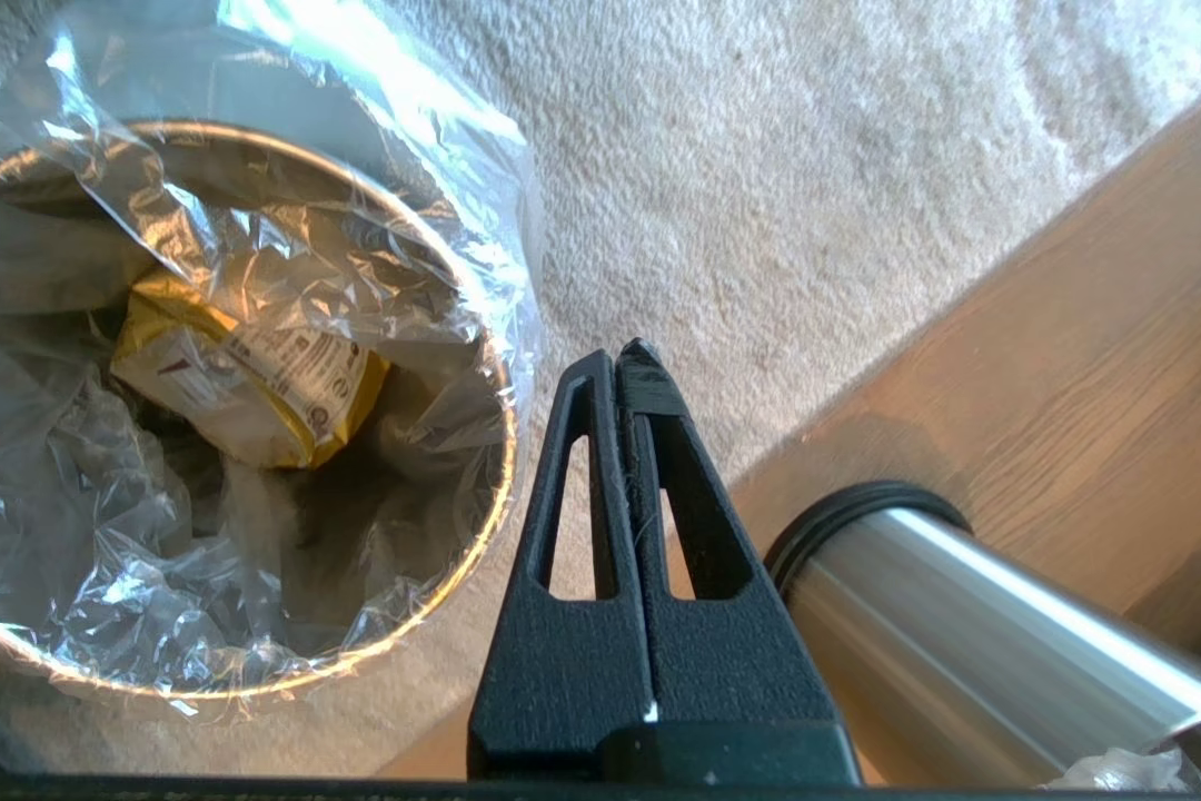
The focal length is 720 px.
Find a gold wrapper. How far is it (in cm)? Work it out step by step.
Position in the image: (250, 383)
Edges: (120, 337), (360, 425)
Apparent size = sqrt((360 - 120)**2 + (425 - 337)**2) = 256 px
True size ~ 12.9 cm
Distance from the camera = focal length * true size / apparent size = 720 * 12.9 / 256 = 36.3 cm
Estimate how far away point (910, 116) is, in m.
0.570
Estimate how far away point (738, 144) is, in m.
0.551
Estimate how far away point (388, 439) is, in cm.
38.6
